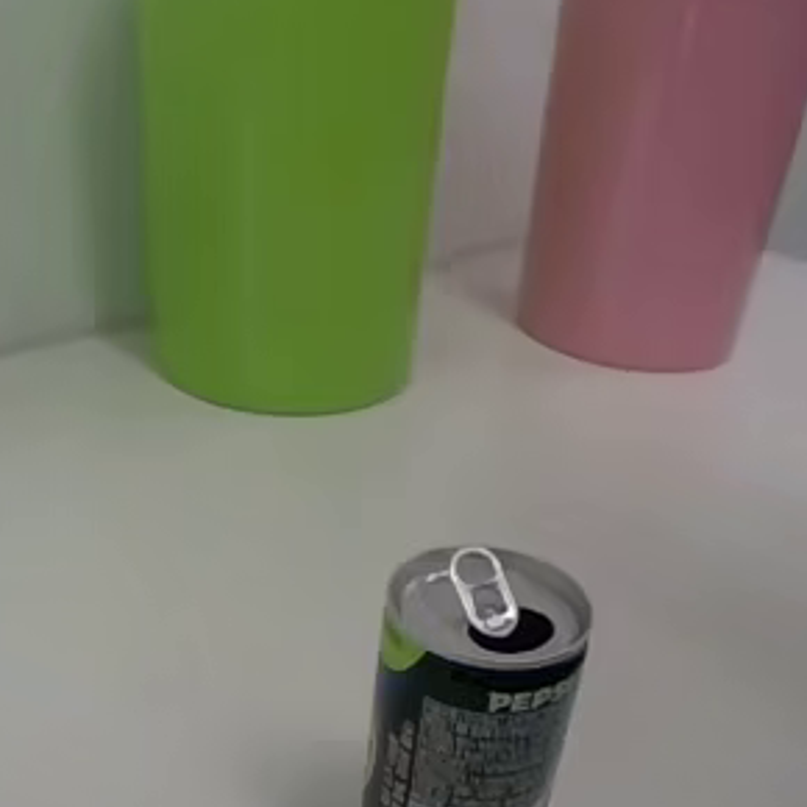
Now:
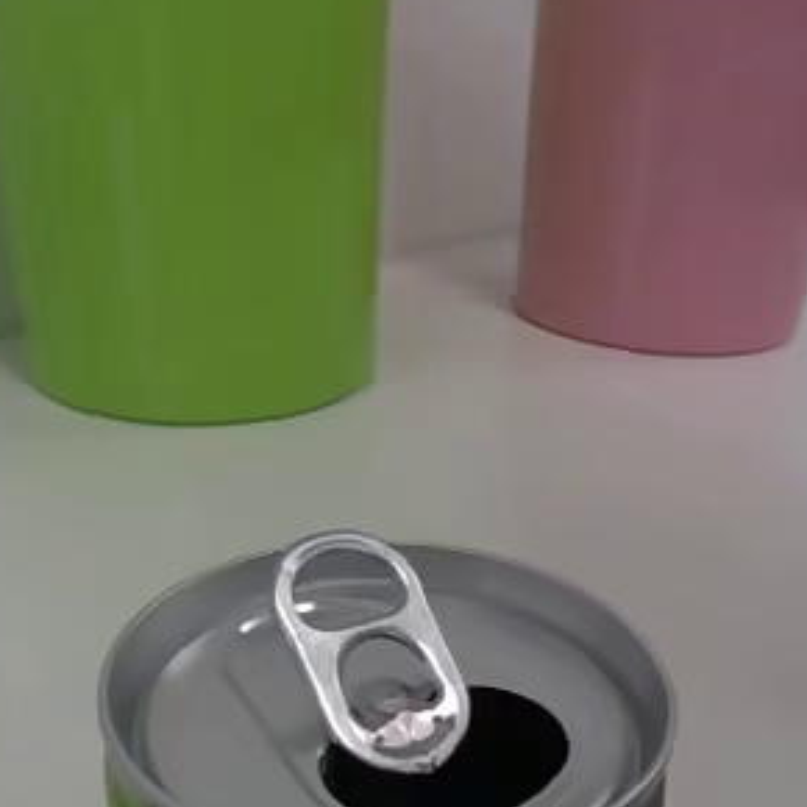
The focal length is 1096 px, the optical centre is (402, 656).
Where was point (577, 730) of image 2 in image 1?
[557, 624]
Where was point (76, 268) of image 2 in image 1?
[211, 299]
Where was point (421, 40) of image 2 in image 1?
[454, 93]
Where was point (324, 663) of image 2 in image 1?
[466, 594]
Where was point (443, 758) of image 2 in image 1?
[508, 633]
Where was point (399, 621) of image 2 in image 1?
[493, 581]
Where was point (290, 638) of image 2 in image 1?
[454, 584]
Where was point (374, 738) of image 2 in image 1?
[484, 624]
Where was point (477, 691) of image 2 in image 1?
[520, 609]
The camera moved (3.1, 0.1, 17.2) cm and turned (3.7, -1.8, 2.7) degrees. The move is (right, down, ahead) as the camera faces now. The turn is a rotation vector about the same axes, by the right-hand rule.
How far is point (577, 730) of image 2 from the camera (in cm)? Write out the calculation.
Same point in image 1: (557, 624)
Lens distortion: small
Corrected for the turn = (557, 624) rotated by (-3.7, 1.8, -2.7) degrees = (592, 687)
Shift in y = 687 - 730 = -43 px
Pixels from centre = 687 - 656 = 31 px
Depth = (focal length * move down - pixels from centre * move ahead) / shift = (1096 * 0.1 - 31 * 17.2) / (-43) = (109.6 - 533.2) / (-43) = -423.6 / (-43) = 9.9 cm
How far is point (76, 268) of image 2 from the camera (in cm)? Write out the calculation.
Same point in image 1: (211, 299)
Lens distortion: small
Corrected for the turn = (211, 299) rotated by (-3.7, 1.8, -2.7) degrees = (235, 386)
Shift in x = 235 - 76 = 159 px
Pixels from centre = 235 - 402 = -167 px
Depth = (focal length * move right - pixels from centre * move ahead) / shift = (1096 * 3.1 - (-167) * 17.2) / 159 = (3397.6 - (-2872.4)) / 159 = 6270 / 159 = 39.4 cm
